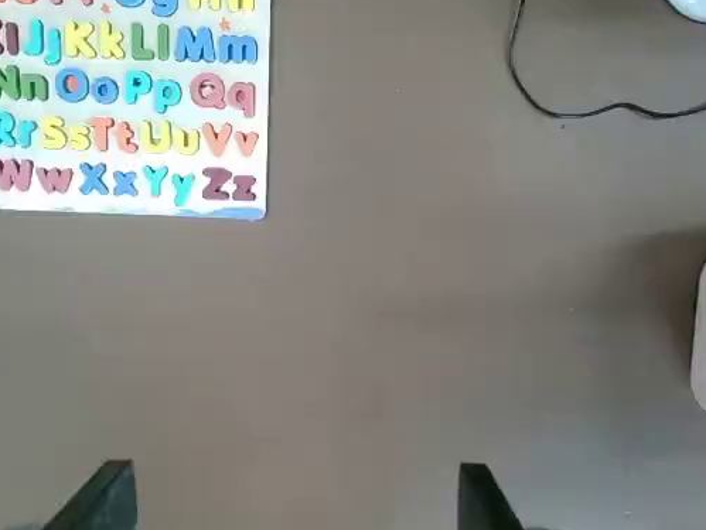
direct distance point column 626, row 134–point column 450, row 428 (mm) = 366
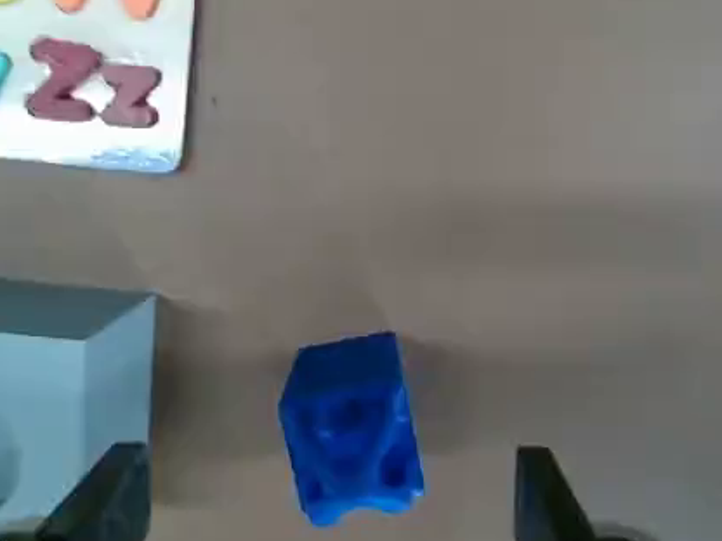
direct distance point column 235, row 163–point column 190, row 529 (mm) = 171
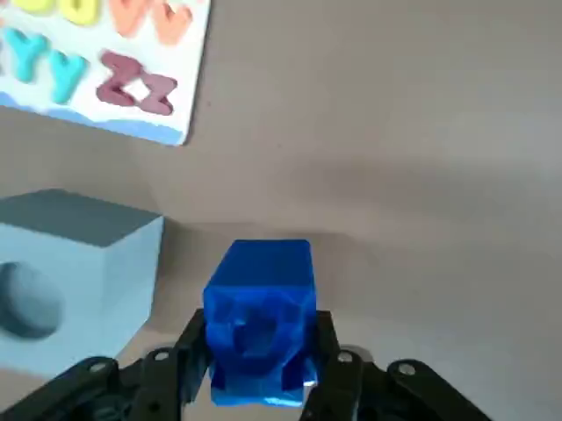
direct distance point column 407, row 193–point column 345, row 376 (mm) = 179
